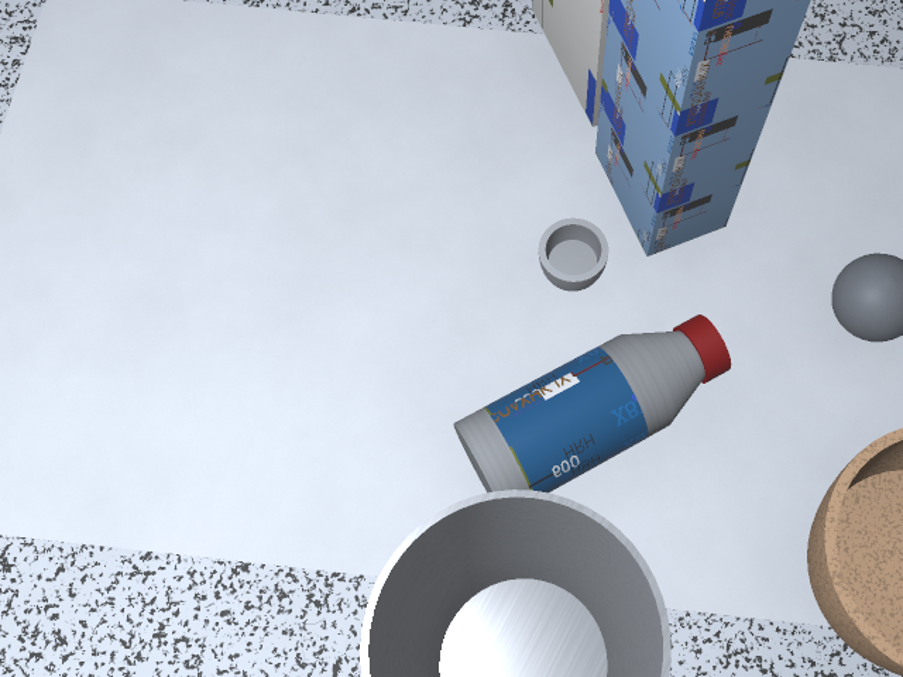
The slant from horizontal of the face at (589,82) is 90°.
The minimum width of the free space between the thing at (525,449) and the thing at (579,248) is 36 millimetres.
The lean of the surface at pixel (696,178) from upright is 0°.
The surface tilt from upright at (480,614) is 90°.
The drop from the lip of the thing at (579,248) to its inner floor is 15 millimetres.
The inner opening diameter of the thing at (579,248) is 28 millimetres.
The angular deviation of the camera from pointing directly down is 21°.
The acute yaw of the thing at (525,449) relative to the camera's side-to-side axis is 27°.
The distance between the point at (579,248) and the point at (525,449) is 126 millimetres.
